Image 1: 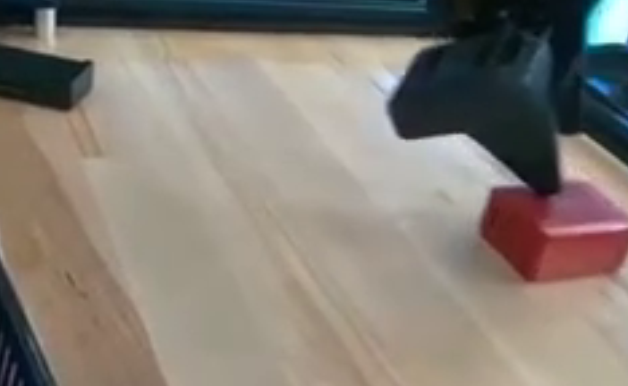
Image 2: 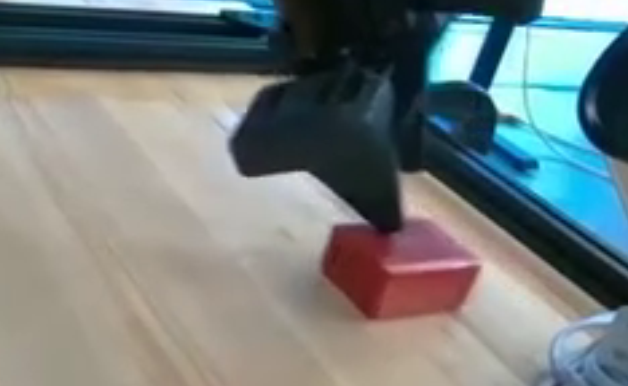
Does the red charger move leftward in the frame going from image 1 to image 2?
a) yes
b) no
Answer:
a) yes
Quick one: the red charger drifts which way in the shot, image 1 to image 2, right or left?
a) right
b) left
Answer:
b) left
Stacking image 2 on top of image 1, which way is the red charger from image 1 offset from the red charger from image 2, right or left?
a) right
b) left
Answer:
a) right
